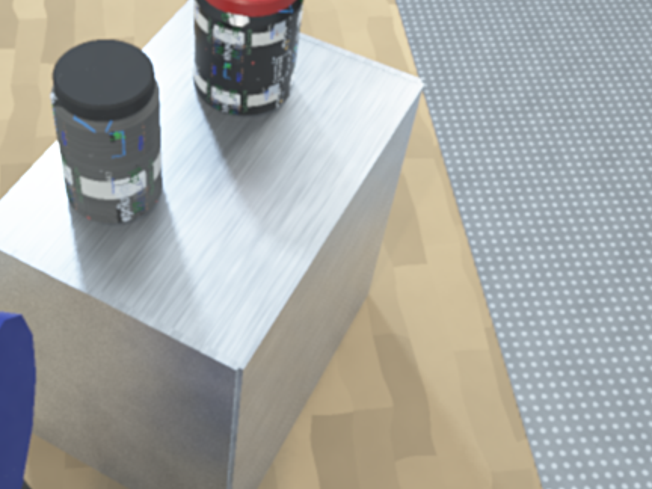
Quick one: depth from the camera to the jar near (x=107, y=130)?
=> Approximately 61.6 centimetres
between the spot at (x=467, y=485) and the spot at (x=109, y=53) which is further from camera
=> The spot at (x=467, y=485)
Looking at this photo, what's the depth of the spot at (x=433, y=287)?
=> Approximately 109.9 centimetres
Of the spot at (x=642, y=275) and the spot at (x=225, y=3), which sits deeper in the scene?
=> The spot at (x=642, y=275)
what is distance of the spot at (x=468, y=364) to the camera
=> Approximately 104.3 centimetres
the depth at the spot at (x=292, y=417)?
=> Approximately 94.0 centimetres
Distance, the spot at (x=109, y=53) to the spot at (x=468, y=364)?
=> Approximately 56.8 centimetres
